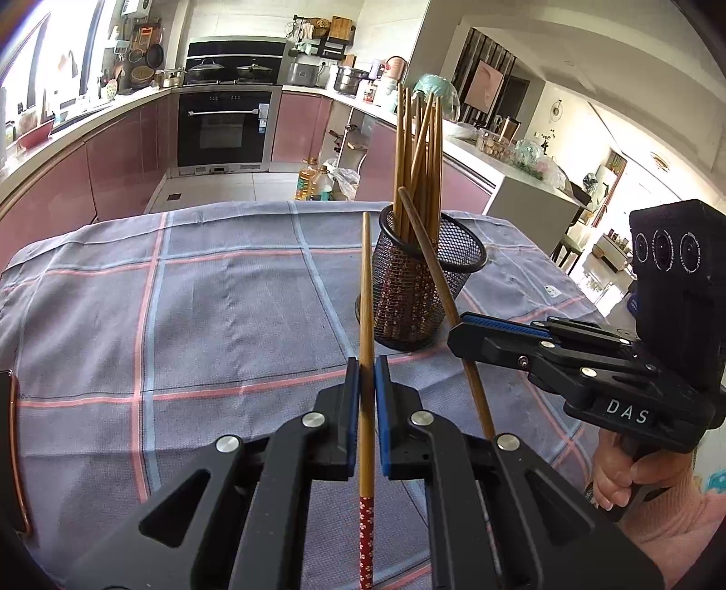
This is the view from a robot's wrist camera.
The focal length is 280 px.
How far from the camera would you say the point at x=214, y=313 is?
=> about 21.1 centimetres
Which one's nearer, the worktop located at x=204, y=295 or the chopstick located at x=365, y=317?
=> the chopstick
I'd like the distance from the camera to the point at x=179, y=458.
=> about 12.1 centimetres
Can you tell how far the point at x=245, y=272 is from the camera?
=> about 25.3 centimetres
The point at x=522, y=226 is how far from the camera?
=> about 80.6 centimetres
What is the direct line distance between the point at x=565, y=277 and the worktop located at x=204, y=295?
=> about 59.6 centimetres
